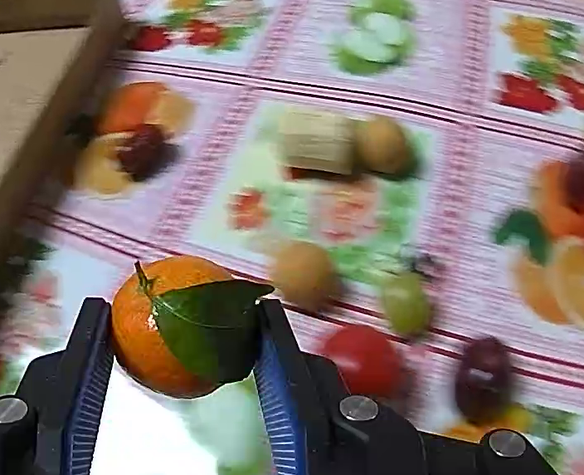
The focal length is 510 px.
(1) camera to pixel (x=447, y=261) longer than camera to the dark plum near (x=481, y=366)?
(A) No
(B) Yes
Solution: (B)
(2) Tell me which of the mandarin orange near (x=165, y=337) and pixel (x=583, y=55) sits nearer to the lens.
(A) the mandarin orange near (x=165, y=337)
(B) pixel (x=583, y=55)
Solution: (A)
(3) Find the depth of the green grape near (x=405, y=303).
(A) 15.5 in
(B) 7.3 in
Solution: (B)
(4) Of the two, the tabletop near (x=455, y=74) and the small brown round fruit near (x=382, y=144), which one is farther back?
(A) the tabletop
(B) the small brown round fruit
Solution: (A)
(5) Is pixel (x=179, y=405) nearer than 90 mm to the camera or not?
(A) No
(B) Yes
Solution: (A)
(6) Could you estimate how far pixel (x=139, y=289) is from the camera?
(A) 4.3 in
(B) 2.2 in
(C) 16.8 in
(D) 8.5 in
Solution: (A)
